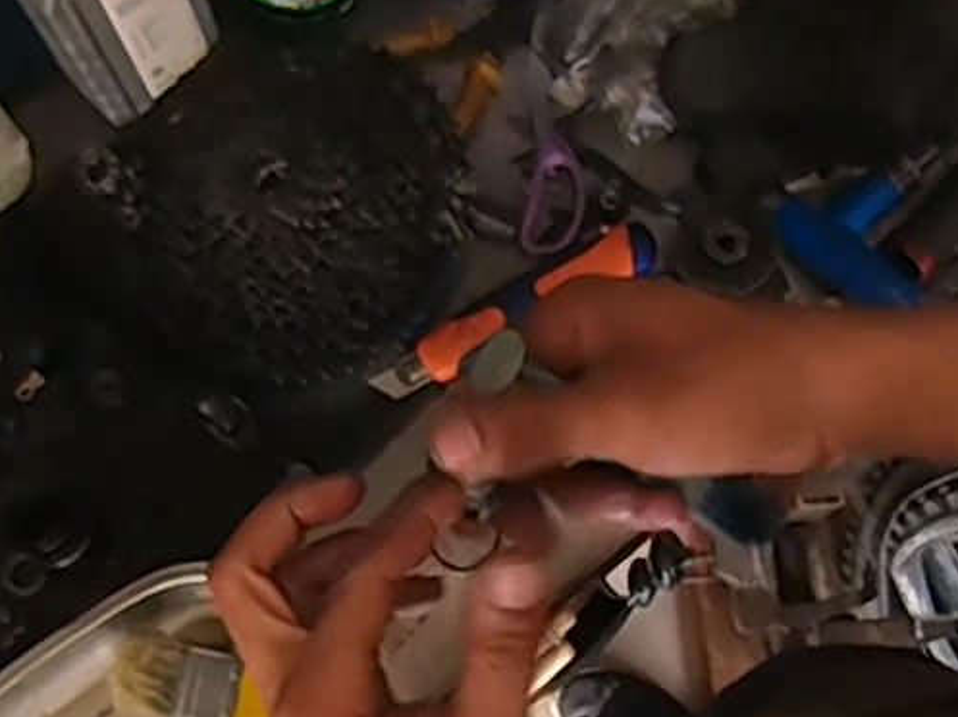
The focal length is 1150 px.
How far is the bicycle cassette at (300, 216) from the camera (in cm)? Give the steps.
Edge pixels: (88, 188), (467, 188)
Real size ~ 20.3 cm
Size in pixels = 467 - 88 = 379 px
Distance = focal length * real size / size in pixels = 1150 * 20.3 / 379 = 61.6 cm
